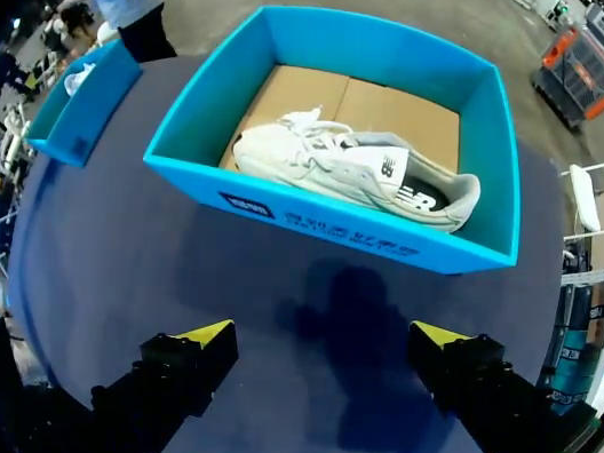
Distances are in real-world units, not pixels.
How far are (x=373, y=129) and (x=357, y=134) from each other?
0.132 metres

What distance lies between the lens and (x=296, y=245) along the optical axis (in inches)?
12.20

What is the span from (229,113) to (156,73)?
1.188 feet

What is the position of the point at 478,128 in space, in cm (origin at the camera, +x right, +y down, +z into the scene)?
(25.2, -14.8, 26.0)

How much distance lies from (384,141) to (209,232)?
0.830 feet

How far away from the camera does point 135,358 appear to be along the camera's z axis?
0.288 m

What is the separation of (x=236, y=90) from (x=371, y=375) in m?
0.442

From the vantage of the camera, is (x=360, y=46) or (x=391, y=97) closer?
(x=360, y=46)

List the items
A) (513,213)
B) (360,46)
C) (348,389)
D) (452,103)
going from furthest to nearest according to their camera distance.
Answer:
(452,103) → (360,46) → (348,389) → (513,213)

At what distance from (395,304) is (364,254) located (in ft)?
0.257

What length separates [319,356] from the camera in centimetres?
27.5

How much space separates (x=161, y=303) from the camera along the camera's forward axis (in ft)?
1.001

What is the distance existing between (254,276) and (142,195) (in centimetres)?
25.1

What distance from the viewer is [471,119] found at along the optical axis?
0.285 metres

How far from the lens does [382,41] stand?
26.7cm

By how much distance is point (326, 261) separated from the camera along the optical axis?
0.302 m

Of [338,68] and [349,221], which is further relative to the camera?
[338,68]

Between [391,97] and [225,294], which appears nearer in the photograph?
[225,294]

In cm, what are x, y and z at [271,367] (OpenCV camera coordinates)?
(-4.3, 18.4, 27.6)

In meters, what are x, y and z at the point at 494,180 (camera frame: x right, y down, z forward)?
(0.219, -0.057, 0.208)

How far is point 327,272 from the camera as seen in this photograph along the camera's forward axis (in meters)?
0.299

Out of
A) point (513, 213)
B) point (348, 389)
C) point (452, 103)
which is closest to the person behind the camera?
point (513, 213)

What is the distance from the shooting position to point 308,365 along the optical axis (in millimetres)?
274
